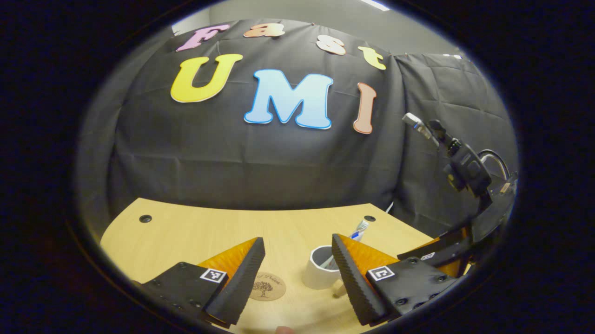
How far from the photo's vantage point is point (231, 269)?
7.4 centimetres

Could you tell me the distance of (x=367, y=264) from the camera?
7.7 cm

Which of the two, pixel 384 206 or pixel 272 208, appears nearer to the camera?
pixel 272 208

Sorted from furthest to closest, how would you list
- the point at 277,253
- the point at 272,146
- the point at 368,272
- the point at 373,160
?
the point at 373,160, the point at 272,146, the point at 277,253, the point at 368,272

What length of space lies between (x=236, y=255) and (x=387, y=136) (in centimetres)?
112.3

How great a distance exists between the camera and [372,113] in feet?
2.711

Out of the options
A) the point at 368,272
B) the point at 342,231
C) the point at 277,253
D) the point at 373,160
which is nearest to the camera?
the point at 368,272

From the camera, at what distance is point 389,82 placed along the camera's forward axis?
813mm

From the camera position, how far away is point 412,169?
83.9 centimetres

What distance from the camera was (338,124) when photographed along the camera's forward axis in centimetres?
77.8

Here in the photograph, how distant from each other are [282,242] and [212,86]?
83.6cm

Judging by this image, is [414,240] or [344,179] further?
[344,179]

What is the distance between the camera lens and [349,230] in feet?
1.835

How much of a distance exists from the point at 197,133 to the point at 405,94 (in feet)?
4.816

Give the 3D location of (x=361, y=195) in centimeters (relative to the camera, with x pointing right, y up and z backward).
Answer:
(43.1, -17.2, -94.9)

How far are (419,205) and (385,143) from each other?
56.0 cm

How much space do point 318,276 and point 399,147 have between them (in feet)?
3.727

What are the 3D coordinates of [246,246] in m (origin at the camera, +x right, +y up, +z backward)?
(-0.047, -0.074, -0.114)

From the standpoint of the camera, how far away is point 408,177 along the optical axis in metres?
0.872

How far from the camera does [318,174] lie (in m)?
0.808

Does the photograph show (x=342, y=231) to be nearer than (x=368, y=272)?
No

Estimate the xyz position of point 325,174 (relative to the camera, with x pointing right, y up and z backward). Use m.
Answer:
(0.148, -0.001, -0.821)

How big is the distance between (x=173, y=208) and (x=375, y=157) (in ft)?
3.957
